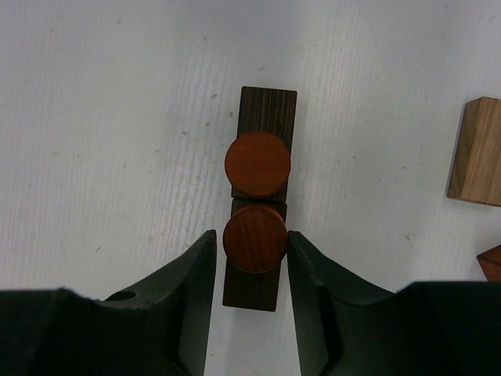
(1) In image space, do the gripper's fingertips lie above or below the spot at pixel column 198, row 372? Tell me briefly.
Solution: The gripper's fingertips appear above the spot at pixel column 198, row 372 in the image.
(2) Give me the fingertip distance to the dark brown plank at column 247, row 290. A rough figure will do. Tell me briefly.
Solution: The dark brown plank at column 247, row 290 is 0.04 m away.
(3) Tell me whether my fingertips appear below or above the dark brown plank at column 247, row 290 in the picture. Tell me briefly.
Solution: In the picture, the fingertips are above the dark brown plank at column 247, row 290.
